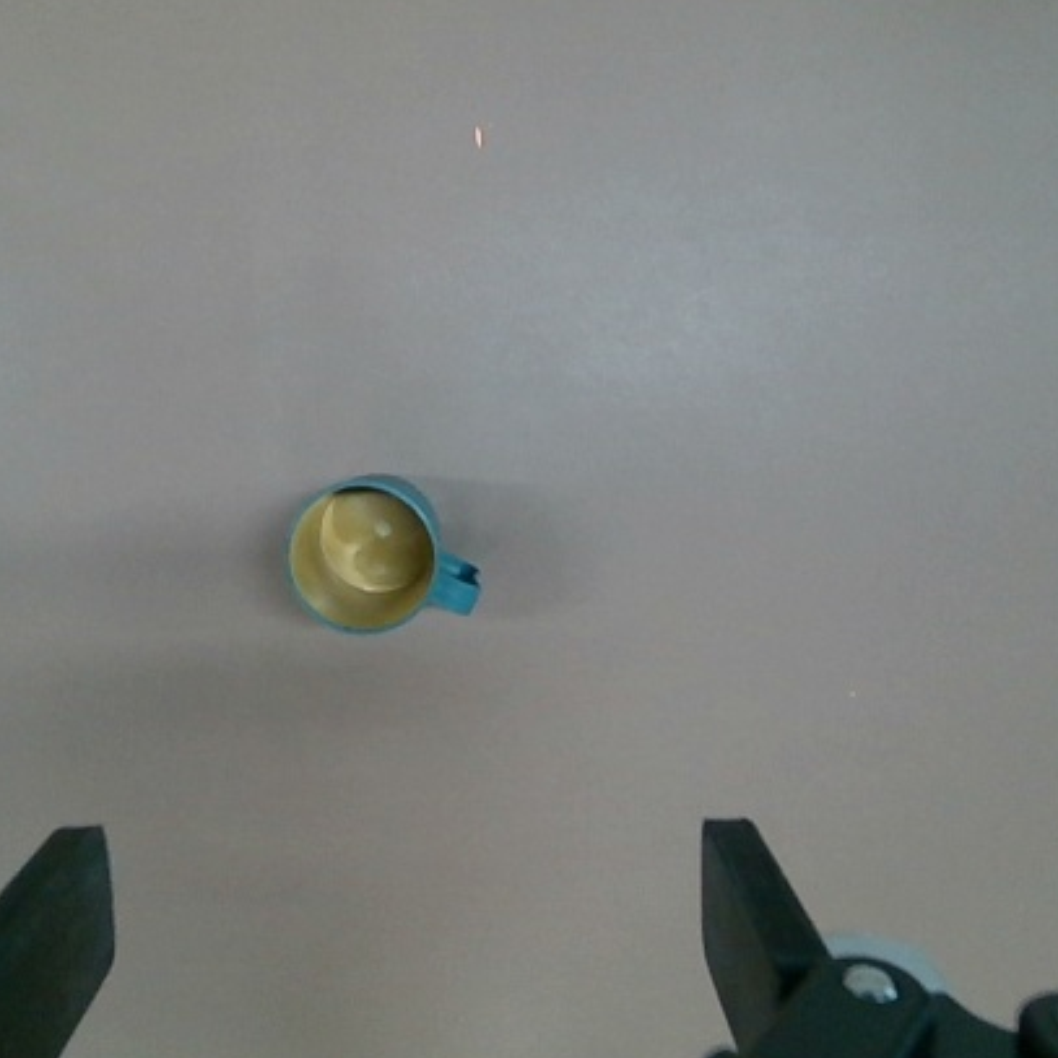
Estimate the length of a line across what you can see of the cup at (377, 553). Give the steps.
Physical span: about 9.4 cm
Endpoints: (286, 572), (441, 540)
Span in pixels = sqrt((441 - 286)^2 + (572 - 540)^2) = 158 px
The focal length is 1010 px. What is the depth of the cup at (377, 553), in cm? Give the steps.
Depth = focal length * physical span / span in pixels = 1010 * 9.4 / 158 = 60.1 cm
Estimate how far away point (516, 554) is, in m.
0.630
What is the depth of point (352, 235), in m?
0.614
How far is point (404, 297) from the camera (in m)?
0.617
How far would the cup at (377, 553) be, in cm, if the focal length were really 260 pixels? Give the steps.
Depth = focal length * physical span / span in pixels = 260 * 9.4 / 158 = 15.5 cm
